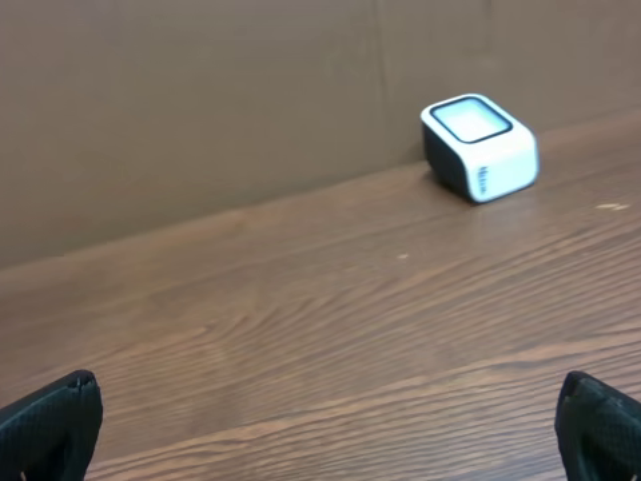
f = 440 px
<question>Do you know how wide the rounded white scanner at x=478, y=142 is? In inches, please. Leave out the unit.</question>
<answer>4.5</answer>
<question>Please report the distance between the lens and the rounded white scanner at x=478, y=142. In inches, please. Leave out the unit.</question>
<answer>18.7</answer>
